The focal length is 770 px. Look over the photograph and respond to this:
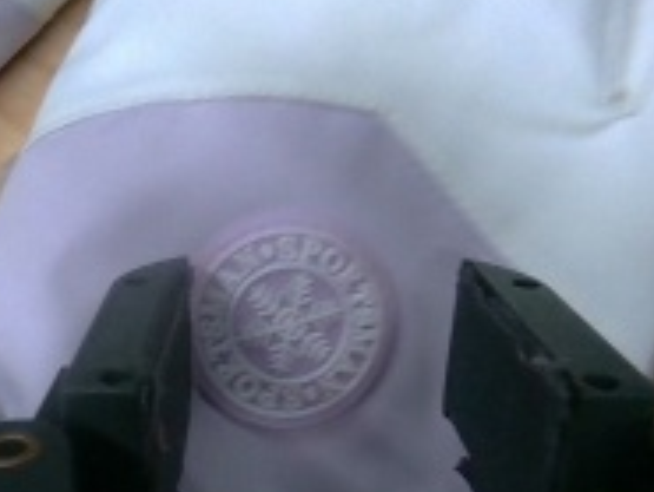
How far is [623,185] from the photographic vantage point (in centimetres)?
10.7

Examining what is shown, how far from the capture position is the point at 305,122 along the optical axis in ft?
0.32

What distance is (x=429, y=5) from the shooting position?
10.7 centimetres

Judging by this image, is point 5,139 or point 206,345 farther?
point 5,139

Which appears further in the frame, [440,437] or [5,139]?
[5,139]

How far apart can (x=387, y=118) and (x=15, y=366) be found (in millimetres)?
58

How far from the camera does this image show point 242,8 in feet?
0.34

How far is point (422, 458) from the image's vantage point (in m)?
0.10

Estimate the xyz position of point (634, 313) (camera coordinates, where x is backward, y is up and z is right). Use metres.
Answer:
(-0.107, -0.009, 0.041)

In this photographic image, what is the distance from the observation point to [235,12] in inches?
4.05

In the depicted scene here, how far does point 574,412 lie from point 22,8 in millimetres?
140

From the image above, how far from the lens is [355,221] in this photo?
9.5 cm

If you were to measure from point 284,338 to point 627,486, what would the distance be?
0.135 ft

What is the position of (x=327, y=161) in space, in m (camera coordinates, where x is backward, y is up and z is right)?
(-0.096, 0.010, 0.000)

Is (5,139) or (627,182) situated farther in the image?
(5,139)

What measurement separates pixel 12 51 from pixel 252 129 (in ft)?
0.31

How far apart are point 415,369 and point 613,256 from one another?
0.102 ft

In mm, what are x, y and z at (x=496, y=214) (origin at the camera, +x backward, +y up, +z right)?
(-103, 4, 22)

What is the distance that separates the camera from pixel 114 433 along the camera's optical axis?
0.218ft

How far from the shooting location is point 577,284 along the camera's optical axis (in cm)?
10.4

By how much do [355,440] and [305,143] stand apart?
3.7 centimetres
